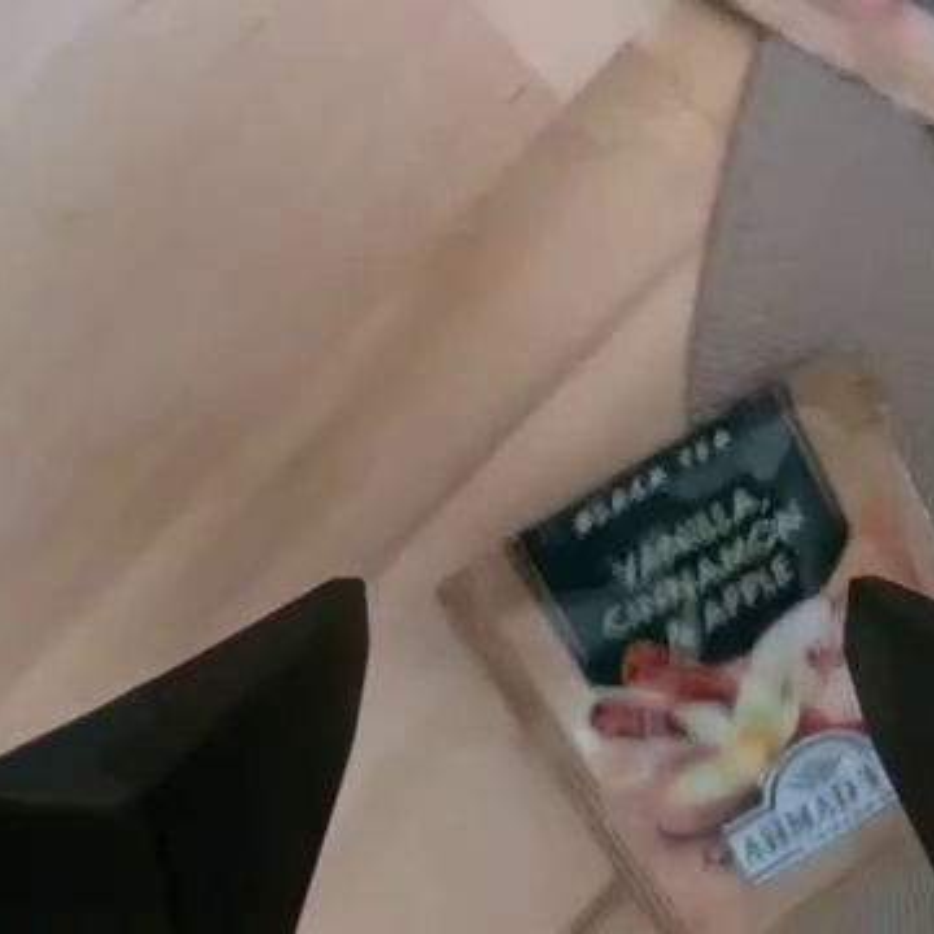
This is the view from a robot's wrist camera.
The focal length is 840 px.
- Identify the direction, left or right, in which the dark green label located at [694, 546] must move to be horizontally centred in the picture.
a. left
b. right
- a. left
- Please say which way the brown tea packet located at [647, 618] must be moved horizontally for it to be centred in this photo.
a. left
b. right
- a. left
